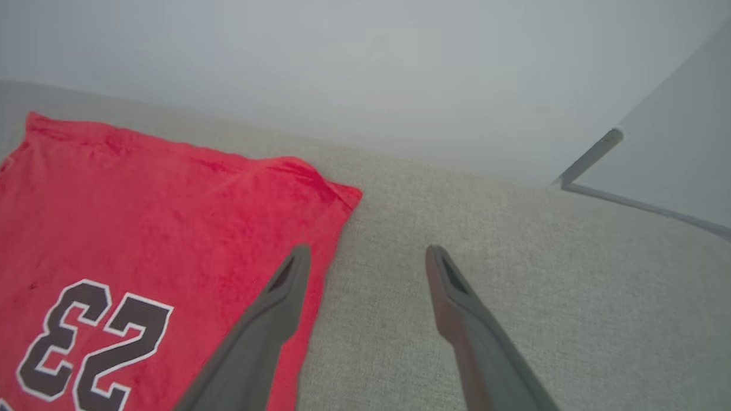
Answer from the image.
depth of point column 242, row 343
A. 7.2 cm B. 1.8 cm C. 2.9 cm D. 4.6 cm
A. 7.2 cm

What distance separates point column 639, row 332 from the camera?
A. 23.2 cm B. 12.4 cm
A. 23.2 cm

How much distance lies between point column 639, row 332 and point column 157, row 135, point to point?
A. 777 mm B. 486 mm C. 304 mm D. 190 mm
B. 486 mm

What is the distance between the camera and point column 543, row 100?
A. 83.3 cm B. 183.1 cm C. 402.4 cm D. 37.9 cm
D. 37.9 cm

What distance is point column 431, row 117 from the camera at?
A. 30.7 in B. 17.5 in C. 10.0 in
B. 17.5 in

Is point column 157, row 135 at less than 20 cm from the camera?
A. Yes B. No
B. No

